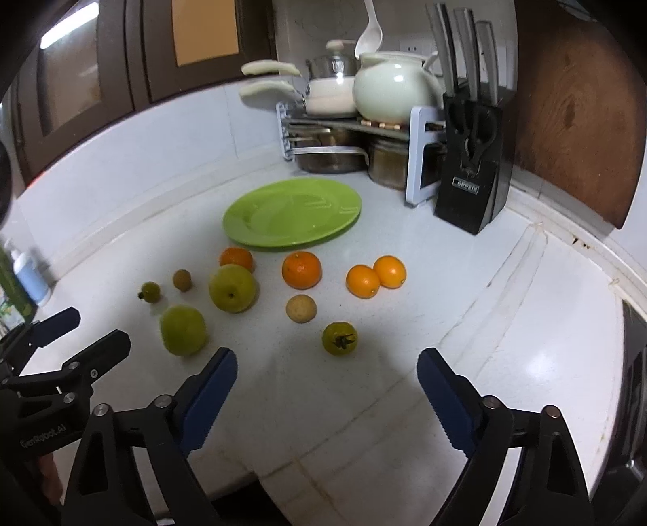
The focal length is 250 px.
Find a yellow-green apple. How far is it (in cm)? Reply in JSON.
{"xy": [233, 287], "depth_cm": 22.7}
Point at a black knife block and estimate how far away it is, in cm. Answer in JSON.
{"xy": [471, 178], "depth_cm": 29.0}
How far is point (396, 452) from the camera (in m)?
0.143
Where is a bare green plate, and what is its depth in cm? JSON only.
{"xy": [291, 213], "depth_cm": 38.8}
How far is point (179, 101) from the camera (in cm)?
37.4
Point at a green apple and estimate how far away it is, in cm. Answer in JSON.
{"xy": [183, 330], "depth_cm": 19.1}
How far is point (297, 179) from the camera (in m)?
0.454
